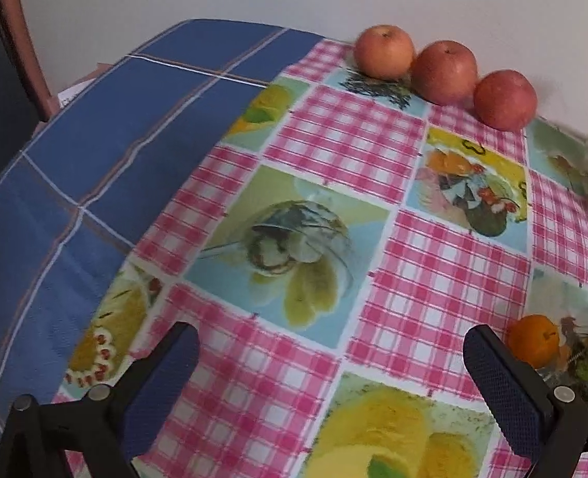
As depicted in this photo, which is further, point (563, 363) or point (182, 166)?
point (182, 166)

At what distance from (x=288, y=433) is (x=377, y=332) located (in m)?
0.084

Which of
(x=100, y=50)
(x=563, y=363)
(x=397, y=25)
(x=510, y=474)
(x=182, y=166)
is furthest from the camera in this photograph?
(x=100, y=50)

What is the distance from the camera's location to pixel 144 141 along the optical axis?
0.924 ft

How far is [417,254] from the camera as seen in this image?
0.215 meters

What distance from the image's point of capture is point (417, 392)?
16.9 centimetres

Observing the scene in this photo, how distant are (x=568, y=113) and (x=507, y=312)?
1.058 ft

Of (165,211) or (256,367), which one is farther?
(165,211)

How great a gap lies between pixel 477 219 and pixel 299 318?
0.526ft

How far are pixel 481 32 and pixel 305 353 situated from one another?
40.3cm

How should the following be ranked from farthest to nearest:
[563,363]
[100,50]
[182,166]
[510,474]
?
[100,50] > [182,166] > [563,363] > [510,474]

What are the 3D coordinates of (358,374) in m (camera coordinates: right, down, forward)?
(0.037, 0.082, 0.177)

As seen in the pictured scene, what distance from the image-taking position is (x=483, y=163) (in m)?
0.256

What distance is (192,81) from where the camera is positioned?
332 mm

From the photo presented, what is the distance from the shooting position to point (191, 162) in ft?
0.864

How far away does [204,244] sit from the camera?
0.223 meters

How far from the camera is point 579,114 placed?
27.4 cm

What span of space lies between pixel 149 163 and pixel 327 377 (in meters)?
0.231

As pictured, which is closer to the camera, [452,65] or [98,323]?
[98,323]

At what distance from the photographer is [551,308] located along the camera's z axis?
185 mm

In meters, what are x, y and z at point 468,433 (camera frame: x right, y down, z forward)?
(0.106, 0.125, 0.151)

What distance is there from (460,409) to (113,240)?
276mm

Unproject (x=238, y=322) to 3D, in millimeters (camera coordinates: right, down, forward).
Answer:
(-36, 53, 194)
